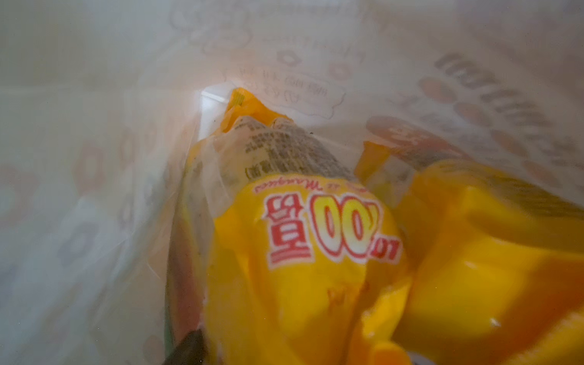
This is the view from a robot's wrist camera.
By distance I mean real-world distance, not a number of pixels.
Straight-line distance, the spot at pixel (554, 325) to the spot at pixel (536, 276)?
-> 1.1 centimeters.
Determine the distance from the spot at pixel (526, 217) to the spot at pixel (165, 363).
(A) 11.2 centimeters
(B) 31.0 centimeters
(C) 51.5 centimeters
(D) 18.7 centimeters
-> A
From this vantage point, how far off is the spot at pixel (165, 363)?
(A) 3.7 centimeters
(B) 6.9 centimeters
-> B
From this vantage point, how far off is the spot at pixel (554, 325)?
(A) 7.2 centimeters
(B) 23.8 centimeters
(C) 43.5 centimeters
(D) 13.1 centimeters
-> A
How far away does the spot at pixel (536, 276) sit from the point where this was shot?
(A) 7.5 centimeters
(B) 3.5 centimeters
-> A
Estimate depth: the spot at pixel (209, 326).
(A) 3.9 centimeters
(B) 7.3 centimeters
-> B
how far away is the spot at pixel (526, 217) from the camera in this shot
(A) 8.3 centimeters
(B) 15.6 centimeters
-> A
Along the viewing direction, how far away is the spot at pixel (290, 232)?
(A) 7.3 centimeters
(B) 19.0 centimeters
(C) 11.8 centimeters
(D) 30.8 centimeters
-> A
